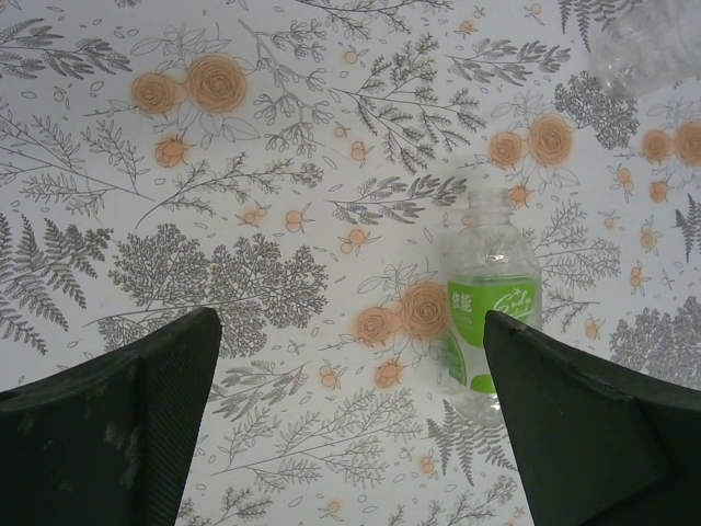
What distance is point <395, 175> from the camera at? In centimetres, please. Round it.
~32 centimetres.
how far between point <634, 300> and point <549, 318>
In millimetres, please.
~87 millimetres.
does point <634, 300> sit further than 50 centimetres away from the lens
Nope.
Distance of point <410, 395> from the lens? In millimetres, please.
~331 millimetres.
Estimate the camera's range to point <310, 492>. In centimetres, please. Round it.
~32 centimetres.
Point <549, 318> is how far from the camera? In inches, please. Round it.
~14 inches.
